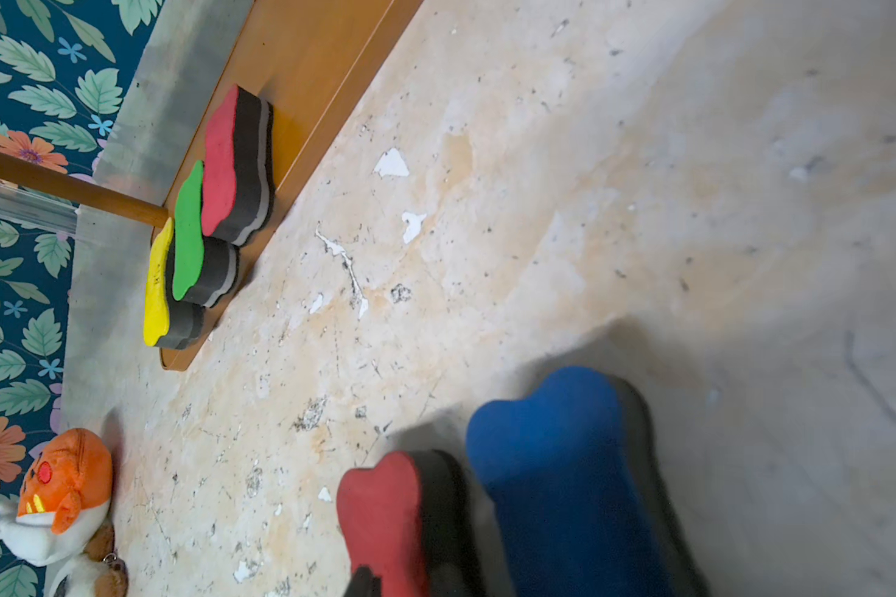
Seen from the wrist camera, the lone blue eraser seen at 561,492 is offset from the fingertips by 31 millimeters to the right.
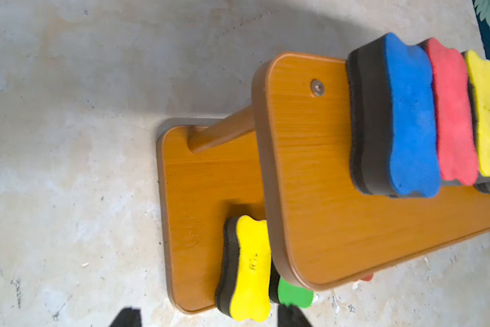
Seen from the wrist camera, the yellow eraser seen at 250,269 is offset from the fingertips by 27 millimeters to the right.
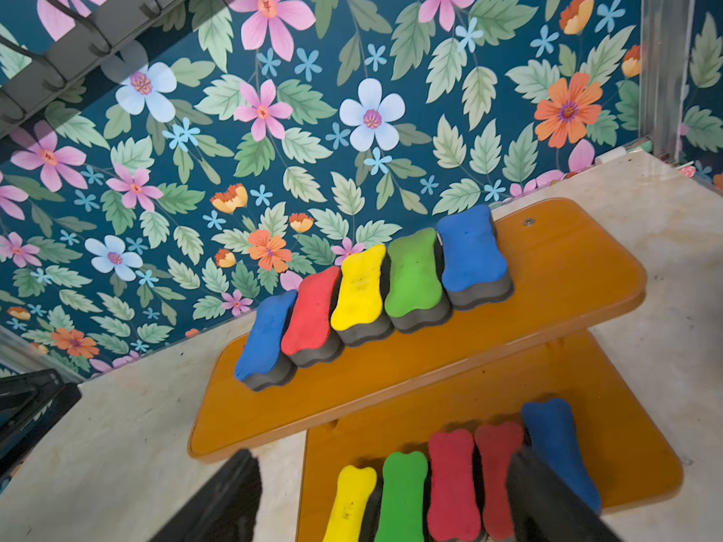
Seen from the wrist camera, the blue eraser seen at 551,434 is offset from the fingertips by 127 millimeters to the right.
